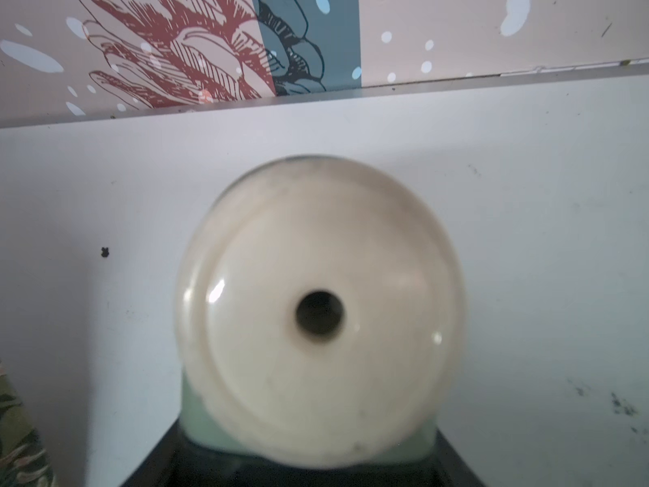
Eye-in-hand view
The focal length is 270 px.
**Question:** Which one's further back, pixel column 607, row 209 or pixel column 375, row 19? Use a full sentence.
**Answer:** Of pixel column 607, row 209 and pixel column 375, row 19, the one sitting further away is pixel column 375, row 19.

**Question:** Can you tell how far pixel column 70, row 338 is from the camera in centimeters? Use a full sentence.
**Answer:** In this image, the depth of pixel column 70, row 338 is roughly 16.6cm.

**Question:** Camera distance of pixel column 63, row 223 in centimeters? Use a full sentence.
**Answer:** Measured from the camera, pixel column 63, row 223 is 21.6cm away.

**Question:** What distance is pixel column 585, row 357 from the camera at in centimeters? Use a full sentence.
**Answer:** In camera coordinates, pixel column 585, row 357 has a depth of 12.8cm.

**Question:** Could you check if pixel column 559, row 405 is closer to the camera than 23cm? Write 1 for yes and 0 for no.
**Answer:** 1

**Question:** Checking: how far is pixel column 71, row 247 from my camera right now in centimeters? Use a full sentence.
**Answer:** In camera coordinates, pixel column 71, row 247 has a depth of 20.2cm.

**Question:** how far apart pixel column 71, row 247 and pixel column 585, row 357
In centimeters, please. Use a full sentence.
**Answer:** The 3D distance between pixel column 71, row 247 and pixel column 585, row 357 comes to 32.6cm.

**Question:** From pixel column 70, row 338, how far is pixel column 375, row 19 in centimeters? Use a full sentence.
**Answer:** The distance from pixel column 70, row 338 to pixel column 375, row 19 is 31.3cm.

